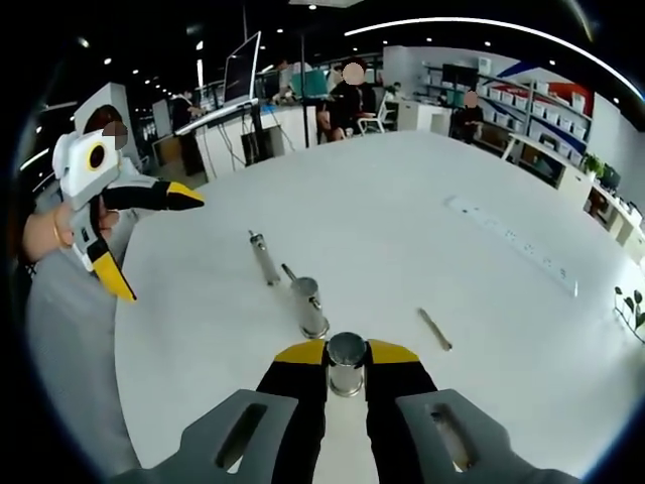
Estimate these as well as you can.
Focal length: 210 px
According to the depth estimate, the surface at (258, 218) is 33.0 cm from the camera.
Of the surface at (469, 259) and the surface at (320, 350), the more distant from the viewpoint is the surface at (469, 259).
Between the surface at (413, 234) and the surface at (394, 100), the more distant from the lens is the surface at (394, 100).
